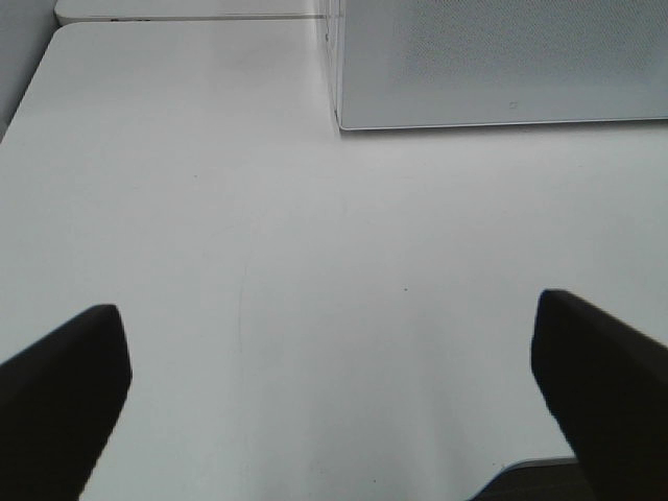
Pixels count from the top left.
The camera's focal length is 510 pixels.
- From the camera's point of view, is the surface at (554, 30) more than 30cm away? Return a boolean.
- true
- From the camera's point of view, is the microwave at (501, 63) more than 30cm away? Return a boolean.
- true
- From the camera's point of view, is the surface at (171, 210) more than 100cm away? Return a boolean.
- false
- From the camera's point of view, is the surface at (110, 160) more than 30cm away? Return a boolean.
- true
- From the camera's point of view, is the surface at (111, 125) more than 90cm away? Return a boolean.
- false
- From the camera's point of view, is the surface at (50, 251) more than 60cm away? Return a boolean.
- false
